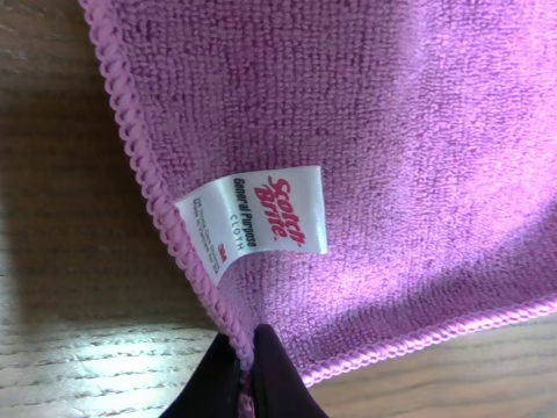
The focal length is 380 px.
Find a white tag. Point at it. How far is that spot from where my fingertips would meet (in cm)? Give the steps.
Where the fingertips would meet: at (240, 343), depth ~ 9.5 cm
White tag: at (253, 223), depth ~ 8.6 cm
Forward = object depth - fingertip depth = 8.6 - 9.5 = -0.9 cm
Right of the fingertips ~ 0.3 cm
Down from the fingertips ~ -3.1 cm
Straight-line distance = sqrt(forward**2 + right**2 + down**2) = sqrt((-0.9)**2 + 0.3**2 + (-3.1)**2) = 3.2 cm
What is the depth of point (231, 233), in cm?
8.7
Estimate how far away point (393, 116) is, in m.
0.092
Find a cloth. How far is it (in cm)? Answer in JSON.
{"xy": [393, 138], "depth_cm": 9.4}
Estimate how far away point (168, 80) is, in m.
0.075
